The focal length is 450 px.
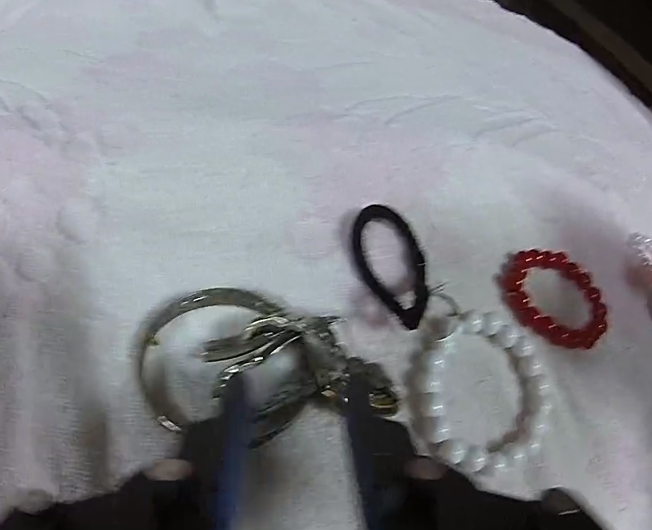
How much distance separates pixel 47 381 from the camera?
12.4cm

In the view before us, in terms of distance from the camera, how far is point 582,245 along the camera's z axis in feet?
0.77

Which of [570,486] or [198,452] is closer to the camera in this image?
[198,452]

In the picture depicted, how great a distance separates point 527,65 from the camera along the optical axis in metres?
0.41

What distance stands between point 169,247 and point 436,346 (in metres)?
0.11

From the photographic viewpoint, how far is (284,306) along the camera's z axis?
0.552 feet

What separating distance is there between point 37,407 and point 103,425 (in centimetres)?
2.4

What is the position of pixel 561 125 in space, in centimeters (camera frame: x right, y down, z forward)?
(20.4, -11.9, 33.0)

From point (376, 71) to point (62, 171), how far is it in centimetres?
21.2

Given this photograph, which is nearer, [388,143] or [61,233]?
[61,233]

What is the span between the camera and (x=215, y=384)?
142 millimetres

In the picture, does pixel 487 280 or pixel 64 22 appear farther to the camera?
pixel 64 22

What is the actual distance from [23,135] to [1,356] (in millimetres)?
117

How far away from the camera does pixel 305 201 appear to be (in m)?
0.20

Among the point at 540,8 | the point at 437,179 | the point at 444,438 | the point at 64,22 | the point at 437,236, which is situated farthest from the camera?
the point at 540,8

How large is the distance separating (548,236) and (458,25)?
1.011ft

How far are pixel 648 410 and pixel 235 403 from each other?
214 millimetres

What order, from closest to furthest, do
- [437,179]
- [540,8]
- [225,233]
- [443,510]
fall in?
1. [443,510]
2. [225,233]
3. [437,179]
4. [540,8]

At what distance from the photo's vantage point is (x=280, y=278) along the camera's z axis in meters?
0.17

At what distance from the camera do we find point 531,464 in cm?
15.0

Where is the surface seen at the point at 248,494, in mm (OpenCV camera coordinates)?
(-23, 72, 125)

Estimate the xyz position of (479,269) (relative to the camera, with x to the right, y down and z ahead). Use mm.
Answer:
(72, 2, 200)

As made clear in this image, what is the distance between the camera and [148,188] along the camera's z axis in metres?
0.18
